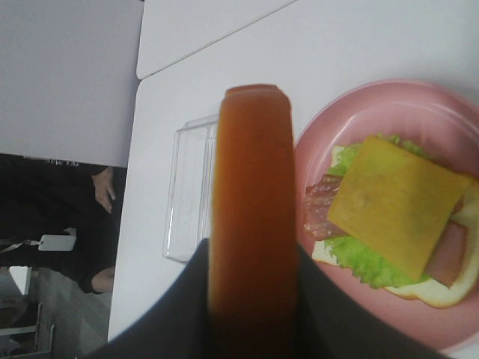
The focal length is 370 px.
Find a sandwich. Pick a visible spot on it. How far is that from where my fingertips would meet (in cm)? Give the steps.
Where the fingertips would meet: at (240, 263), depth ≈ 12.0 cm
Sandwich: at (390, 216), depth ≈ 28.0 cm
Forward = object depth − fingertip depth = 28.0 − 12.0 = 16.0 cm
Right of the fingertips ≈ 11.2 cm
Down from the fingertips ≈ 0.6 cm
Distance = √(forward² + right² + down²) = √(16.0² + 11.2² + 0.6²) = 19.5 cm
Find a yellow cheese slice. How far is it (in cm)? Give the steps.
Pixel: (397, 198)
Opposite edges: (344, 177), (442, 229)
Size in pixels = √((442 − 344)² + (229 − 177)²) = 111 px
Real size ≈ 8.7 cm
Depth = focal length × real size ÷ size in pixels = 370 × 8.7 ÷ 111 = 29.0 cm
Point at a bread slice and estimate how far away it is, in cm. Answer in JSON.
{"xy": [431, 292], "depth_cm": 25.6}
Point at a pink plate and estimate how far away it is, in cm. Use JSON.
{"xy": [420, 111], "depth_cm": 29.8}
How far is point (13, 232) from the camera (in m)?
1.15
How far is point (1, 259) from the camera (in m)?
1.21
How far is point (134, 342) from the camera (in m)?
0.07
